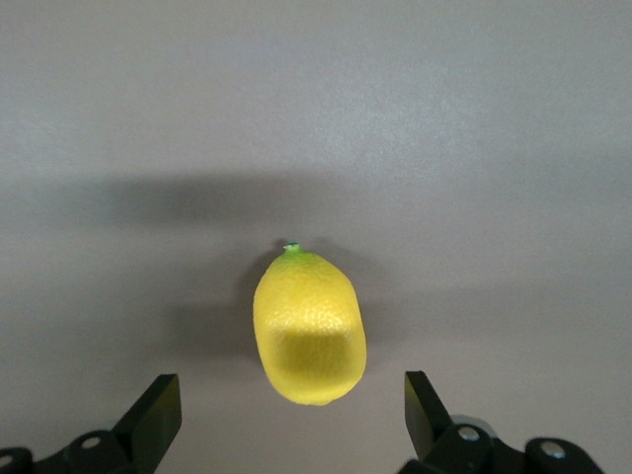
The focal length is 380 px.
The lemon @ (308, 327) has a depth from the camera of 0.19m.
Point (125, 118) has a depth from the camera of 0.22m.
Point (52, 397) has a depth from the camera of 0.26m.
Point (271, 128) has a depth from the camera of 0.22m.
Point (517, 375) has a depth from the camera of 0.26m.
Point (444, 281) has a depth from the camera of 0.25m.
